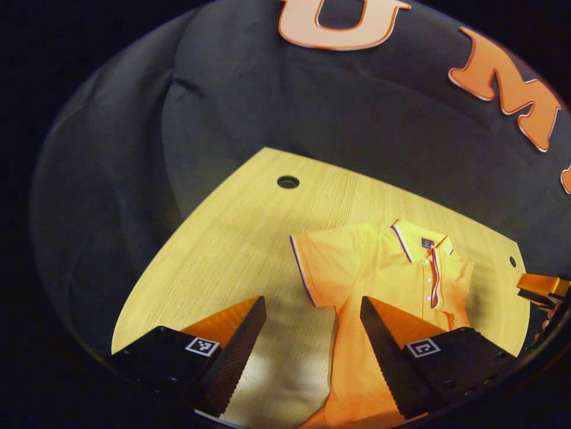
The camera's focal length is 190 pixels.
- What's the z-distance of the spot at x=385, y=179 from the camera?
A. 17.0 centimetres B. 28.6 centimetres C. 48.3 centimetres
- C
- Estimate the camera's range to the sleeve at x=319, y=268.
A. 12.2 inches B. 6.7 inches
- A
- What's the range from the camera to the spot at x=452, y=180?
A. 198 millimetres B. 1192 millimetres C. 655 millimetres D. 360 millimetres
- D
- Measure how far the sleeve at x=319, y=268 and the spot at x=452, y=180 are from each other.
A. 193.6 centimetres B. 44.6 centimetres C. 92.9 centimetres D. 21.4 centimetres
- B
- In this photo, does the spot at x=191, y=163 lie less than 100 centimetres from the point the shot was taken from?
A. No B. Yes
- B
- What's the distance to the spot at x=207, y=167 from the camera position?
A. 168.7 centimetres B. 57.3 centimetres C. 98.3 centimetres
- B
